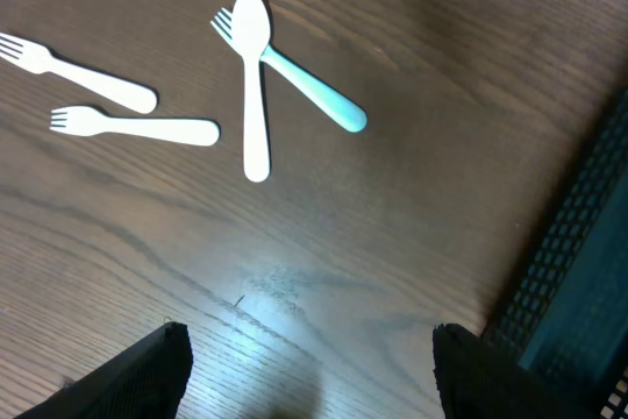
- Tell me how far the end effector's fingertips are from the white handle near (125, 92).
a: 15.3 cm b: 32.9 cm
- b: 32.9 cm
- The white utensil near (16, 50) — how much sideways and how much up or down to line up?
a: 27.1 cm left, 5.2 cm up b: 27.1 cm right, 5.2 cm up c: 27.1 cm left, 5.2 cm down d: 27.1 cm right, 5.2 cm down
- a: 27.1 cm left, 5.2 cm up
- How far are you from the white fork near (80, 121)? Measure from the fingertips.
a: 110.4 cm b: 34.5 cm c: 61.7 cm
- b: 34.5 cm
- How far does the hand have to reach forward to get level with the white utensil near (16, 50)?
a: 48.1 cm b: 30.7 cm c: 12.5 cm d: 19.6 cm
- b: 30.7 cm
